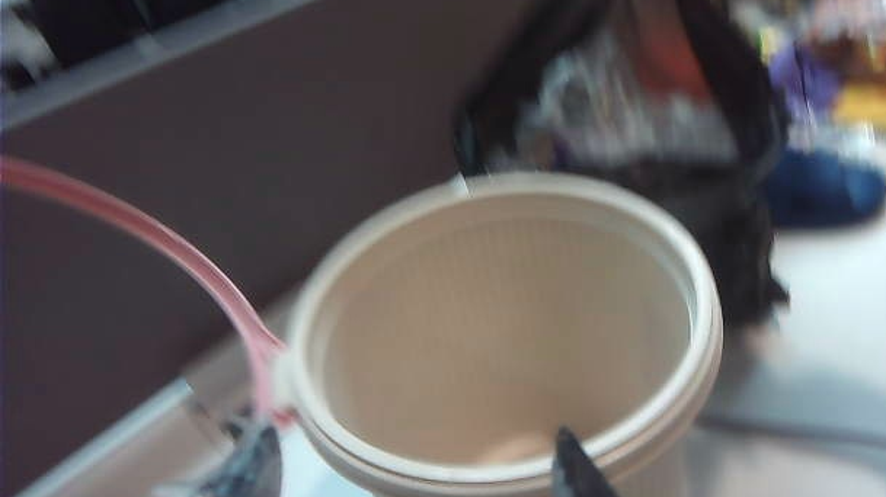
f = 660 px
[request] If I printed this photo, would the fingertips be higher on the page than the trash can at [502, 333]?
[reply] No.
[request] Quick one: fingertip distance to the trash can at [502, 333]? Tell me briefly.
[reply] roughly 44.7 cm
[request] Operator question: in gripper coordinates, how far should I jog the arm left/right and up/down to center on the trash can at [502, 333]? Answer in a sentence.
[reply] The gripper should go 2.6 cm right and 28.2 cm down.
